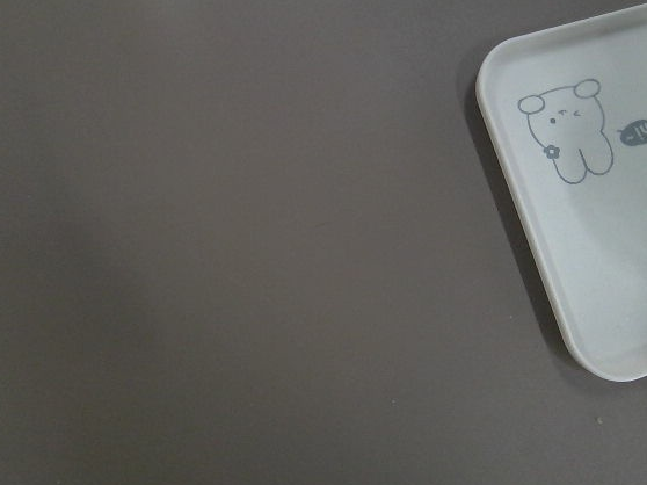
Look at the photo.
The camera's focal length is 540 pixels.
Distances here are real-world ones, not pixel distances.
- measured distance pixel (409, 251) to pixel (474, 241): 42 mm
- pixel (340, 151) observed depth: 332 mm
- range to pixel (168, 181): 315 mm
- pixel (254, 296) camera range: 314 mm
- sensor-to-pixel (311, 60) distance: 337 mm
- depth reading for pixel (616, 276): 345 mm
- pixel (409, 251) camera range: 330 mm
